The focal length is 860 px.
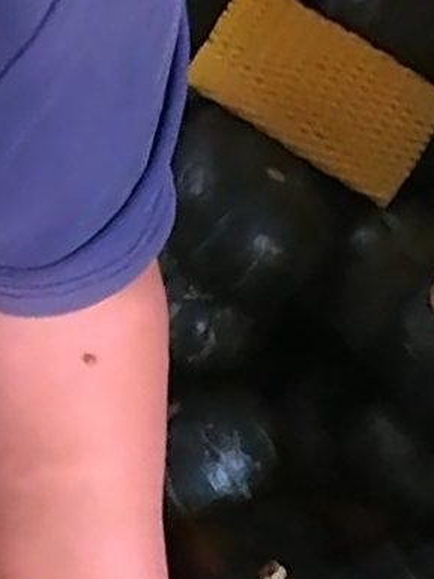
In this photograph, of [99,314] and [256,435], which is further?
[256,435]

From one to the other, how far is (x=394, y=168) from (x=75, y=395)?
0.910 feet

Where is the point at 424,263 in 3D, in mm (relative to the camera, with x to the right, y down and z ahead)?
(120, -14, 509)

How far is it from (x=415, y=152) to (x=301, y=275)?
0.324ft

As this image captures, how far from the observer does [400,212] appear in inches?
20.65

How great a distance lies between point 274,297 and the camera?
20.46 inches

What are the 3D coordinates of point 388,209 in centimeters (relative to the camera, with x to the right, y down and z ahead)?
(10.2, -4.7, 52.6)

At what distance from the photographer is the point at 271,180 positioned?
50.9 cm

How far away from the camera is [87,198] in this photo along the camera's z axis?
279 millimetres

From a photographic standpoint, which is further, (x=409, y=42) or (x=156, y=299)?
(x=409, y=42)

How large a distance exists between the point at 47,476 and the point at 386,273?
10.37 inches

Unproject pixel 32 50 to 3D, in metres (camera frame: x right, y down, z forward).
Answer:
(-0.038, -0.049, 0.181)

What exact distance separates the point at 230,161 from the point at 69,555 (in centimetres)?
26.5

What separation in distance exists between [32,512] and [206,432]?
0.597ft

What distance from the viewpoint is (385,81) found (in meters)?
0.517

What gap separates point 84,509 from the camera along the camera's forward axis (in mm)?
312

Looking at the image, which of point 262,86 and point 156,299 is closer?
point 156,299

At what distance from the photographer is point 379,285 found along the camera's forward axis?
500 millimetres

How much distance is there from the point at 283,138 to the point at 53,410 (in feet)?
0.861

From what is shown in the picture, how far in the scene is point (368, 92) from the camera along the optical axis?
51.6 centimetres

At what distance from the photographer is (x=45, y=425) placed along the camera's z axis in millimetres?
314
